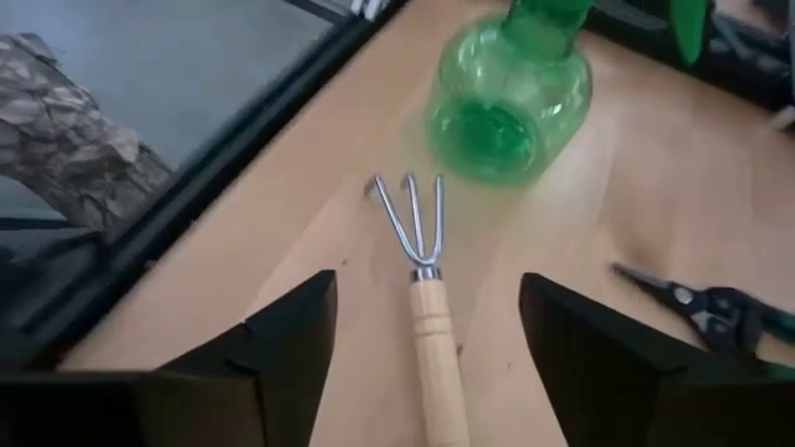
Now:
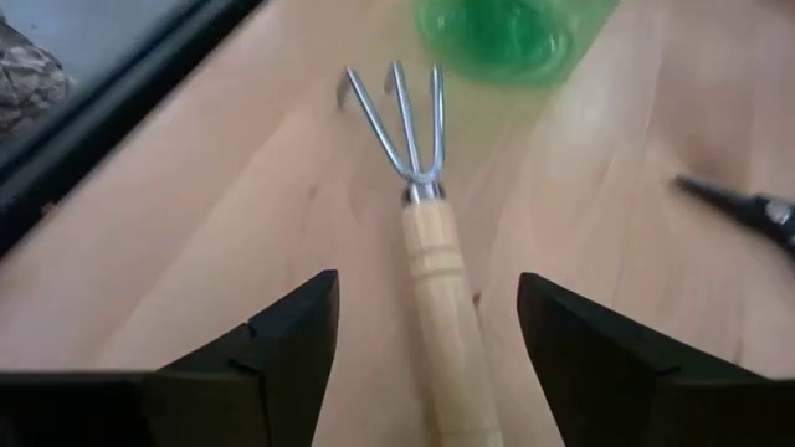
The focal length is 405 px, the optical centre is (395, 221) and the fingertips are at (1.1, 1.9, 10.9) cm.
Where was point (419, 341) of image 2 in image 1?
[416, 379]
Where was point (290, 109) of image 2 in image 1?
[328, 199]
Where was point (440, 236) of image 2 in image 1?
[436, 306]
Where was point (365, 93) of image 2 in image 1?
[386, 192]
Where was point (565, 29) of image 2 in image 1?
[539, 146]
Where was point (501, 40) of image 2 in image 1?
[488, 150]
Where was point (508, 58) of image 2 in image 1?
[492, 165]
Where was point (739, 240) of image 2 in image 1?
[659, 315]
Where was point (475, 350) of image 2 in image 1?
[456, 386]
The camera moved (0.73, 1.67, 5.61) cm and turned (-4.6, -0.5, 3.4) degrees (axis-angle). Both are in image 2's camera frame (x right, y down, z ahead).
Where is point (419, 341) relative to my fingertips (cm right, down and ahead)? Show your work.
In image 1: (416, 379)
Lens distortion: small
With the camera's turn undone = (416, 379) rotated by (4.6, 0.5, -3.4) degrees = (427, 341)
Disparity in x = 427 − 419 = 8 px, too small to triangulate
Depth ≈ 13.0 cm
Right of the camera = (x − centre x) × depth / focal length = (419 − 395) × 13.0 / 405 = 0.8 cm
Down from the camera = (y − centre y) × depth / focal length = (341 − 221) × 13.0 / 405 = 3.9 cm
Offset = (right, down, depth) − fingertips = (0.8, 3.9, 13.0) − (1.1, 1.9, 10.9) = (-0.3, 2.0, 2.1) cm
Between the fingers? no
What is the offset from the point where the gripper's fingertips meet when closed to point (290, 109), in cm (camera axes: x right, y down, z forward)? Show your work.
In image 1: (328, 199)
Lens distortion: small
With the camera's turn undone = (328, 199) rotated by (4.6, 0.5, -3.4) degrees = (329, 170)
Disparity in y = 170 − 109 = 61 px
Pixels from centre = 170 − 221 = -51 px
Depth = (focal length × move down − pixels from centre × move ahead) / disparity = (405 × 1.67 − (-51) × 5.61) / 61 = (676.35 − (-286.11)) / 61 = 962.46 / 61 = 15.8 cm
Right of the camera = (x − centre x) × depth / focal length = (290 − 395) × 15.8 / 405 = -4.1 cm
Down from the camera = (y − centre y) × depth / focal length = (109 − 221) × 15.8 / 405 = -4.4 cm
Offset = (right, down, depth) − fingertips = (-4.1, -4.4, 15.8) − (1.1, 1.9, 10.9) = (-5.2, -6.3, 4.9) cm
Between the fingers? no
